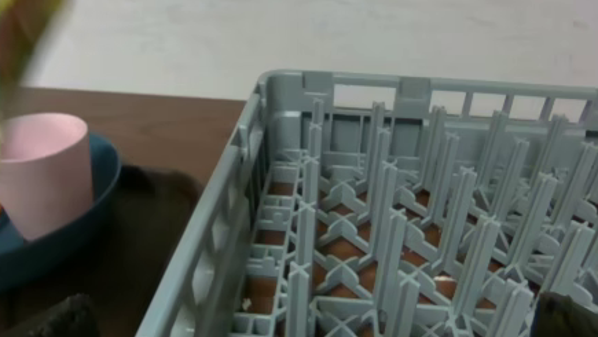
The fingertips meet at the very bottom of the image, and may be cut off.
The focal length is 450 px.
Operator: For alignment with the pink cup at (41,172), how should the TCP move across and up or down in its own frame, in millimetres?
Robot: left: 178 / down: 55
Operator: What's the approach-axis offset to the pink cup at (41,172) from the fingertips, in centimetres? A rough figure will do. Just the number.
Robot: 20
